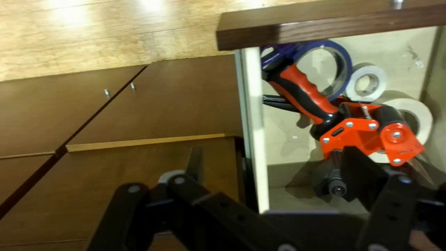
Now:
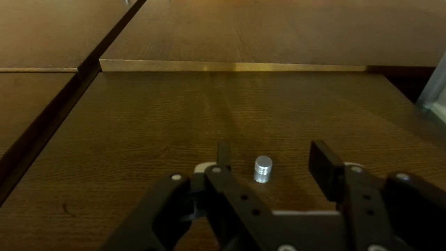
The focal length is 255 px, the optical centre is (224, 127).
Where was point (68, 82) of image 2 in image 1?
[47, 160]
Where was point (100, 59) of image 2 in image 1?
[66, 145]
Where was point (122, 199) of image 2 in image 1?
[49, 218]
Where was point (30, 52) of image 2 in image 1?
[33, 143]
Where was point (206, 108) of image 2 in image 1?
[115, 169]
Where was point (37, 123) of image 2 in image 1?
[24, 185]
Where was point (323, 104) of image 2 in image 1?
[182, 161]
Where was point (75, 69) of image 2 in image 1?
[53, 152]
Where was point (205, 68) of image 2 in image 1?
[127, 144]
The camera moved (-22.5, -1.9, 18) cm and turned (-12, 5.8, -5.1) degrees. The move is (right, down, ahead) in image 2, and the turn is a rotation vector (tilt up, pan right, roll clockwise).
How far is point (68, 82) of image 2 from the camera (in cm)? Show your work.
Match in image 1: (47, 160)
Lens distortion: small
Without the rotation = (47, 160) rotated by (12, -5.8, 5.1) degrees = (5, 88)
Parallax in x = 5 − 68 = -63 px
Pixels from centre = 5 − 224 = -219 px
Depth = (focal length × move right − pixels from centre × move ahead) / parallax = (255 × (-22.5) − (-219) × 18) / (-63) = (-5737.5 − (-3942)) / (-63) = -1795.5 / (-63) = 28.5 cm
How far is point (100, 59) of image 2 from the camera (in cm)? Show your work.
Match in image 1: (66, 145)
Lens distortion: small
Without the rotation = (66, 145) rotated by (12, -5.8, 5.1) degrees = (27, 74)
Parallax in x = 27 − 100 = -73 px
Pixels from centre = 27 − 224 = -197 px
Depth = (focal length × move right − pixels from centre × move ahead) / parallax = (255 × (-22.5) − (-197) × 18) / (-73) = (-5737.5 − (-3546)) / (-73) = -2191.5 / (-73) = 30.0 cm
